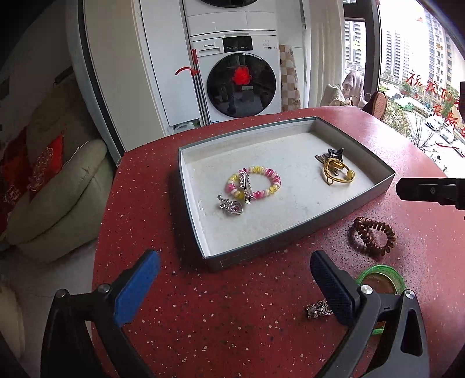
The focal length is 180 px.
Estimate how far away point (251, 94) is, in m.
1.111
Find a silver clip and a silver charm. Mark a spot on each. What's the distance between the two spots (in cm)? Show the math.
Silver clip: at (244, 181), depth ≈ 23.7 cm
Silver charm: at (233, 208), depth ≈ 21.8 cm
Gap in the image plane ≈ 3.7 cm
Depth gap = 23.7 - 21.8 = 1.9 cm
Distance = √(gap in the image plane² + depth gap²) = √(3.7² + 1.9²) = 4.2 cm
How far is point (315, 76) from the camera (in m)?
0.976
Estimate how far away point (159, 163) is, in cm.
33.2
